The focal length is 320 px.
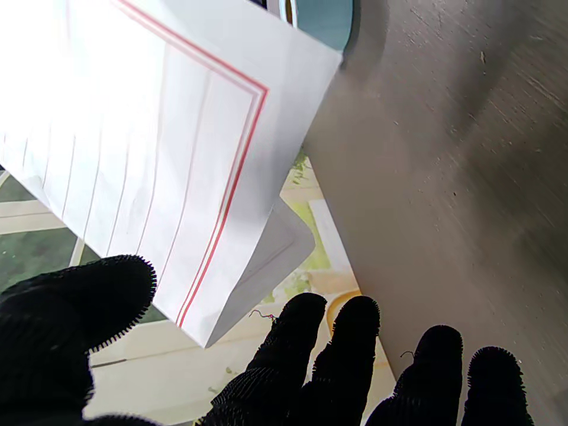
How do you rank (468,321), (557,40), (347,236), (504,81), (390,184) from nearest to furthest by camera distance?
(557,40) → (504,81) → (468,321) → (390,184) → (347,236)

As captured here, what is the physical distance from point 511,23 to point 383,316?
349 millimetres

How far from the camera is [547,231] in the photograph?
0.154 m

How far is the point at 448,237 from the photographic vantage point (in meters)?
0.241

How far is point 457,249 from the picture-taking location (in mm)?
233

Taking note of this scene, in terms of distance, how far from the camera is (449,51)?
20.7 cm

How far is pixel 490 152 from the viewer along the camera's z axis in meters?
0.185

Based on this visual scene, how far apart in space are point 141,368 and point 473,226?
15.88 inches

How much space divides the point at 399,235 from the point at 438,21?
19.0 cm

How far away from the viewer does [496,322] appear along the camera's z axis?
20.2cm

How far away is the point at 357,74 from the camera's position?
36.4 cm

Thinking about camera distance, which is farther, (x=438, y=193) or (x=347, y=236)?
(x=347, y=236)

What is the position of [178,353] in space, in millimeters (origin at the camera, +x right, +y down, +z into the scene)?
(-134, 181, 420)

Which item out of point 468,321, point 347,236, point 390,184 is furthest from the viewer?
point 347,236

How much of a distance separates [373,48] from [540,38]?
0.192 metres

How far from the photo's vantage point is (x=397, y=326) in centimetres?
37.5

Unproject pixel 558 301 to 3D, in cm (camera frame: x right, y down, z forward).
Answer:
(14.2, 4.6, 15.4)

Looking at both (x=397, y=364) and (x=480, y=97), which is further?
(x=397, y=364)

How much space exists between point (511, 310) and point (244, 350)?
0.333m

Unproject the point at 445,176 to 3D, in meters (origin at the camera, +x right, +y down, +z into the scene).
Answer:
(0.120, -0.027, 0.232)

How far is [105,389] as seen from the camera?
0.384 meters

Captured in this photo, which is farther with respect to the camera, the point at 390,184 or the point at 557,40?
the point at 390,184

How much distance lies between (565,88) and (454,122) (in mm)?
79
